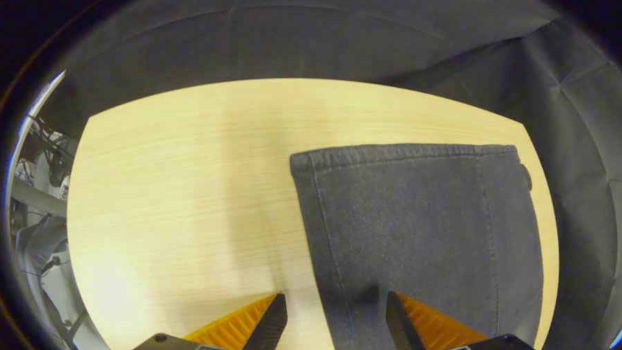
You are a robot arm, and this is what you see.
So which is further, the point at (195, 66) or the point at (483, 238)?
The point at (195, 66)
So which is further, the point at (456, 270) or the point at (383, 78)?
The point at (383, 78)
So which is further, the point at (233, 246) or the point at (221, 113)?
The point at (221, 113)
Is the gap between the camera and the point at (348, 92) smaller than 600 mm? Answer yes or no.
Yes
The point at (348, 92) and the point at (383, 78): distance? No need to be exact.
About 681 mm
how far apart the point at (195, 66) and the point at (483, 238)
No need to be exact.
About 894 mm
